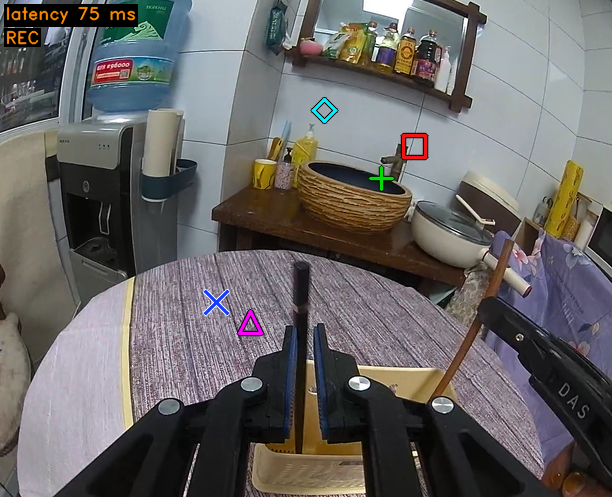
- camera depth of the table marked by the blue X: 41.0 cm
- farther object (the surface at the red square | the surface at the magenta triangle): The surface at the red square
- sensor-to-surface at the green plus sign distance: 95.4 cm
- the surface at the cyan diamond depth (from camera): 99.1 cm
